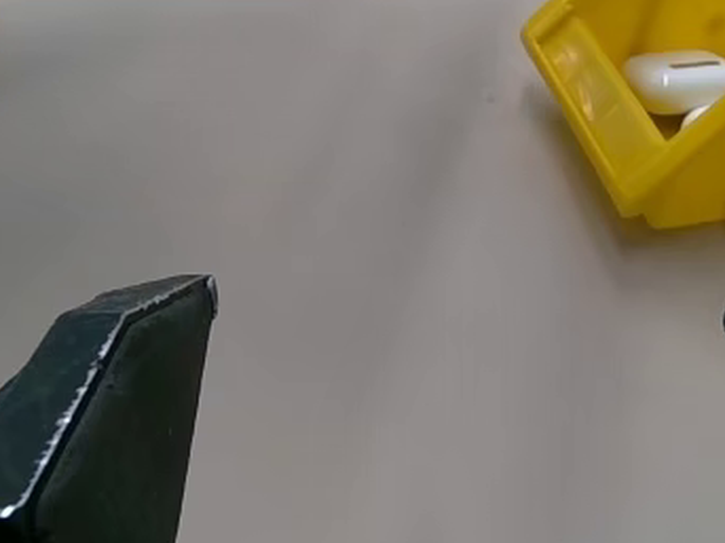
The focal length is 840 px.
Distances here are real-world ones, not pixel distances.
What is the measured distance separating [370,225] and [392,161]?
3.9cm

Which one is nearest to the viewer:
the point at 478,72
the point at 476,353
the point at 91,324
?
the point at 91,324

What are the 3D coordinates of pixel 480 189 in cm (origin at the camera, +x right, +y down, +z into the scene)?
(4.8, -3.4, 33.8)

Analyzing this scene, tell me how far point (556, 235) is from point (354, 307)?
0.086 m

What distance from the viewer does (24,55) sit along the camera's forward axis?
397 mm

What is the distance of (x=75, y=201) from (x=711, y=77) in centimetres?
26.5

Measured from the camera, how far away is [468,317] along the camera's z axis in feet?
0.955

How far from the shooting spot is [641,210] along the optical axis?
30.0cm

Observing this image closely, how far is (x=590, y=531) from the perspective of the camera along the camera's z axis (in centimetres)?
23.7

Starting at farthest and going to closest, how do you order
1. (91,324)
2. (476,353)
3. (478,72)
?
(478,72) → (476,353) → (91,324)

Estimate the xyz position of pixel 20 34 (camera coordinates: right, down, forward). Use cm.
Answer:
(-16.5, -11.4, 41.0)

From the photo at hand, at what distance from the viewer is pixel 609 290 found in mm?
299

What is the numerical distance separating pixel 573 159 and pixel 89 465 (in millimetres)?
313

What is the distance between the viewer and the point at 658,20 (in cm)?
35.7

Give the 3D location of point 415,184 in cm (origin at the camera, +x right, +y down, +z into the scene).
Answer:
(2.2, -3.5, 33.9)

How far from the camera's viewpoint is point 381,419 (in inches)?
10.35

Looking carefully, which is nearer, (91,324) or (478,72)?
(91,324)

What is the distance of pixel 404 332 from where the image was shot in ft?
0.940

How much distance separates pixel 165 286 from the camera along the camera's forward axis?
94mm

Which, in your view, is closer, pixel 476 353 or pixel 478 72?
pixel 476 353

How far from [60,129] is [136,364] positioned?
0.313m

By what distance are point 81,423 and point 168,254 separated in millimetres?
253
